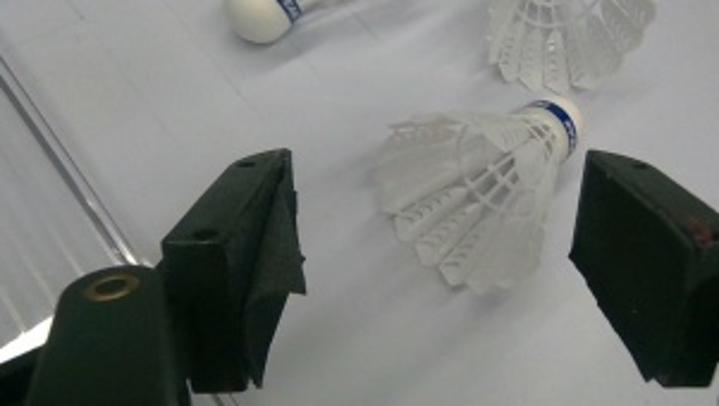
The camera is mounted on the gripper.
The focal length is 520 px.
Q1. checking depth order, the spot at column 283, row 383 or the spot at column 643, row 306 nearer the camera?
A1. The spot at column 643, row 306

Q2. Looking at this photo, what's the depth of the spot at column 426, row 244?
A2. Around 190 millimeters

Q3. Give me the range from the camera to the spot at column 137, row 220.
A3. Around 187 millimeters

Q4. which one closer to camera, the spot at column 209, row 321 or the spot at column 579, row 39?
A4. The spot at column 209, row 321

